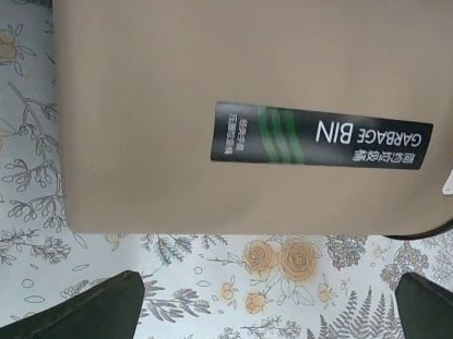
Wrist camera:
Q: To grab the large container at pixel (243, 95), do I steer left or right?
A: left
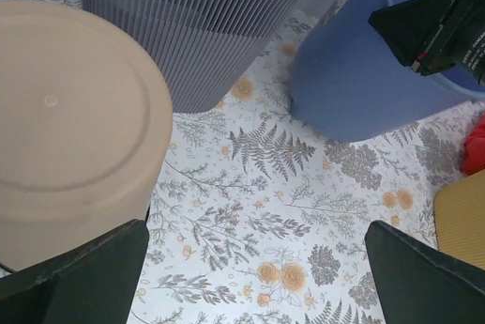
Q: To grab the blue container at pixel (351, 89), do I steer left or right?
A: right
